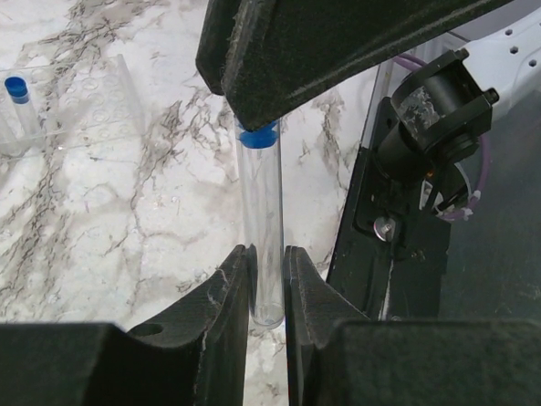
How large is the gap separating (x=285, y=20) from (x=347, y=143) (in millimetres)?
391

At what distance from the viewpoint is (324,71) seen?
9.3 centimetres

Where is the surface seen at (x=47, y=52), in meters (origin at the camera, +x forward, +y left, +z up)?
(0.419, 0.231, 0.156)

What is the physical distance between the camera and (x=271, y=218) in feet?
0.41

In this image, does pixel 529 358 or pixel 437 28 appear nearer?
pixel 529 358

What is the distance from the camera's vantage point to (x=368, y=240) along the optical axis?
413 mm

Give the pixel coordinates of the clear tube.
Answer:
(260,211)

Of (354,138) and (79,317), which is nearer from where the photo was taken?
(79,317)

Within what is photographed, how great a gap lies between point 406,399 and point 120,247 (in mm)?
351

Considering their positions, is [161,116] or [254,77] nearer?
[254,77]

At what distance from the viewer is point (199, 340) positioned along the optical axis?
61 millimetres

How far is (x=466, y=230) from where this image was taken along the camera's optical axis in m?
0.45

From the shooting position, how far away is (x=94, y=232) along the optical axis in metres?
0.35

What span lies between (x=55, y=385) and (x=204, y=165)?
0.38 m

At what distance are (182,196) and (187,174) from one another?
2.5 centimetres

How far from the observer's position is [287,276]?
112 mm

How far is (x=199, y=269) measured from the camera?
1.177 ft

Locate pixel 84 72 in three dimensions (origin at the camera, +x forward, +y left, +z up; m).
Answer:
(0.419, 0.193, 0.136)
